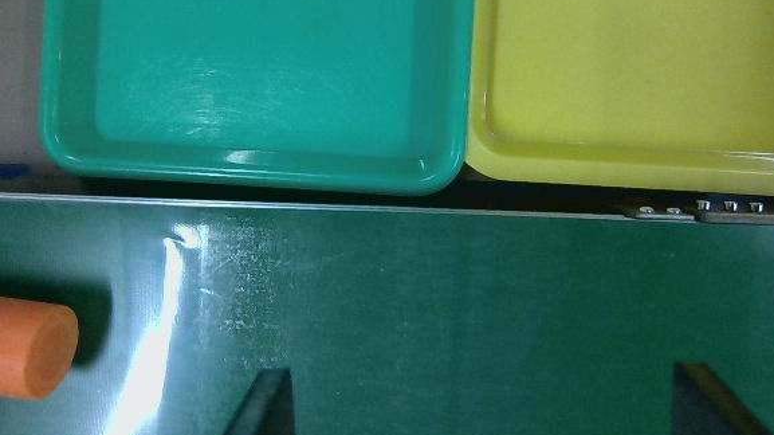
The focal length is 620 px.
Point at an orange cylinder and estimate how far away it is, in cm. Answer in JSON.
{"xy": [36, 329], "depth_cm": 29.5}
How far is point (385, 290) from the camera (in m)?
0.329
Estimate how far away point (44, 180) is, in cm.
39.1
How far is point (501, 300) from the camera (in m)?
0.329
